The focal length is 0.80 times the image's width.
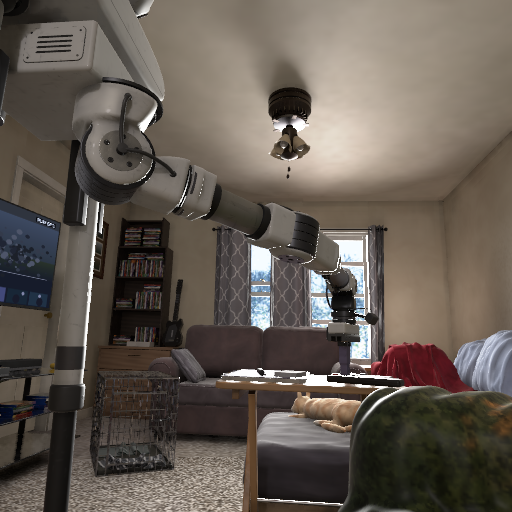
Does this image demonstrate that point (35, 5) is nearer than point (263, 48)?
Yes

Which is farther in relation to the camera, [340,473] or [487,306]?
[487,306]

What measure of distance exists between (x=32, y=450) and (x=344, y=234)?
361.3cm

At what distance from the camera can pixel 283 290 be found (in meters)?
4.66

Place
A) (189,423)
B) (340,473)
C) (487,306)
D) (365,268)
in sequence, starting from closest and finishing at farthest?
1. (340,473)
2. (189,423)
3. (487,306)
4. (365,268)

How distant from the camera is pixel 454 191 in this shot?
440.0 cm

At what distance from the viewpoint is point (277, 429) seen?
164.1cm

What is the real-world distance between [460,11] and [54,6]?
2203mm

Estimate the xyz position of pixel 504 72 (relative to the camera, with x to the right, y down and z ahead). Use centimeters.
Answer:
(153.9, -113.6, 255.9)

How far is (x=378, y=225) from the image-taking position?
467.3 cm

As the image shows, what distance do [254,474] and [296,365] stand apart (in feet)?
8.85

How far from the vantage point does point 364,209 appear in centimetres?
483.7

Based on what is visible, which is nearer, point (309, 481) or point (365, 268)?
point (309, 481)

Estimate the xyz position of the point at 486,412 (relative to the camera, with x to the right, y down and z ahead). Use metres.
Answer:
(0.381, 0.259, 0.684)

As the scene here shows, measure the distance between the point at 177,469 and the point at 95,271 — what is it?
2390mm

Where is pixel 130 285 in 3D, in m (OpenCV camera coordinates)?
(-1.488, 0.350, 4.900)

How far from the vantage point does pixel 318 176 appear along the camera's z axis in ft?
13.77

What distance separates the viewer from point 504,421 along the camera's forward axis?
659 mm

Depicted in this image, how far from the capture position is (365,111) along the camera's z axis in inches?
119.01

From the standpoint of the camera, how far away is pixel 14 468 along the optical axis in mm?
2429

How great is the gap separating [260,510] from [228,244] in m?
3.67

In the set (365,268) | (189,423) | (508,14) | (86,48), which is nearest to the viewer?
(86,48)

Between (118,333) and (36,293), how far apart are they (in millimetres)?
2299
